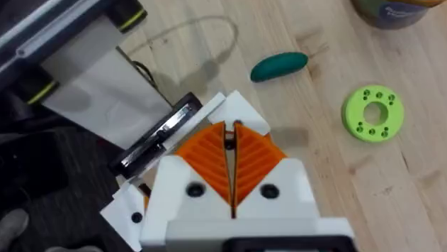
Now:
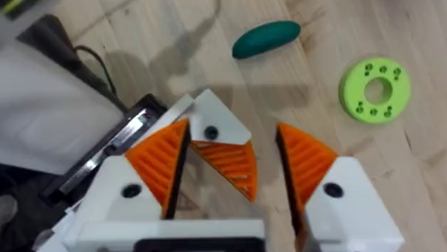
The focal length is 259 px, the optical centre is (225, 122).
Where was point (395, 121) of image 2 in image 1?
[392, 142]
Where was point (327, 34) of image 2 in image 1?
[331, 64]
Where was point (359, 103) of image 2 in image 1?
[359, 123]
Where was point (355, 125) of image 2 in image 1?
[357, 143]
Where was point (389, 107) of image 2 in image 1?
[386, 128]
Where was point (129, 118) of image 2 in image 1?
[176, 110]
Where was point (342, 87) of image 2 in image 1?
[344, 109]
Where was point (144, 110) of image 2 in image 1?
[187, 104]
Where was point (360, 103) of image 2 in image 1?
[360, 123]
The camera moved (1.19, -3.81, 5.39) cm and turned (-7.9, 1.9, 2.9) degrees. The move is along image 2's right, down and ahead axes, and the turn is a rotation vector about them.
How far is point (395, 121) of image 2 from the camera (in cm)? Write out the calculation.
Match in image 1: (392, 142)
Lens distortion: small
With the camera's turn undone = (392, 142) rotated by (7.9, -1.9, -2.9) degrees = (380, 98)
Parallax in y = 98 - 121 = -23 px
Pixels from centre = 98 - 122 = -24 px
Depth = (focal length · move down - pixels from centre · move ahead) / parallax = (259 · (-3.81) - (-24) · 5.39) / (-23) = (-986.79 - (-129.36)) / (-23) = -857.43 / (-23) = 37.3 cm
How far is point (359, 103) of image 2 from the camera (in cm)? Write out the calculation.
Match in image 1: (359, 123)
Lens distortion: small
With the camera's turn undone = (359, 123) rotated by (7.9, -1.9, -2.9) degrees = (349, 81)
Parallax in y = 81 - 103 = -22 px
Pixels from centre = 81 - 122 = -41 px
Depth = (focal length · move down - pixels from centre · move ahead) / parallax = (259 · (-3.81) - (-41) · 5.39) / (-22) = (-986.79 - (-220.99)) / (-22) = -765.8 / (-22) = 34.8 cm
